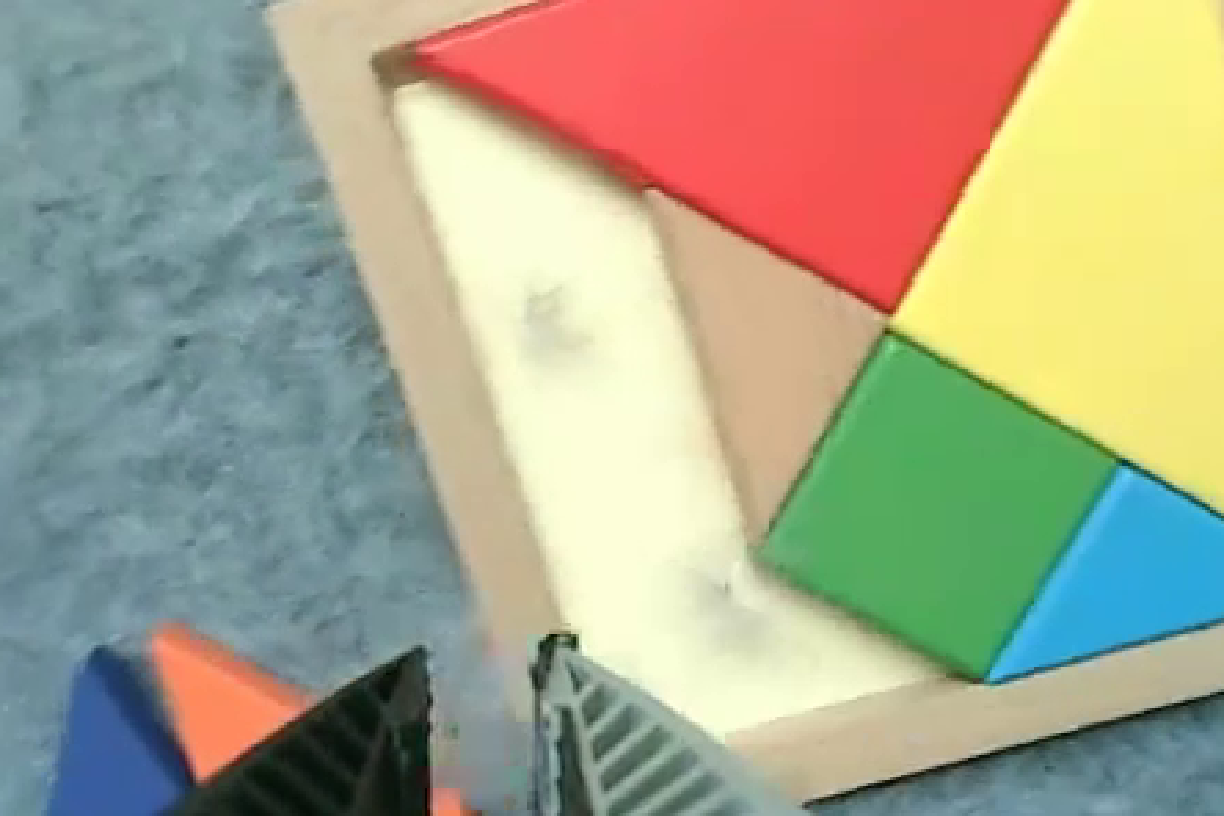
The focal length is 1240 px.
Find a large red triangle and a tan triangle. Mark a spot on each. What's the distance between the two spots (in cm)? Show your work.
Large red triangle: at (809, 75), depth ≈ 15.4 cm
Tan triangle: at (784, 337), depth ≈ 16.0 cm
Offset in the image plane ≈ 3.1 cm
Depth offset = 16.0 − 15.4 = 0.6 cm
Total distance = √(offset in the image plane² + depth offset²) = √(3.1² + 0.6²) = 3.2 cm
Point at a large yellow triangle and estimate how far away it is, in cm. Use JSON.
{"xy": [1101, 274], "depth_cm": 15.8}
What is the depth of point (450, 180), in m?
0.163
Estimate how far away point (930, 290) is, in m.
0.159
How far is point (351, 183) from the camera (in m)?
0.157
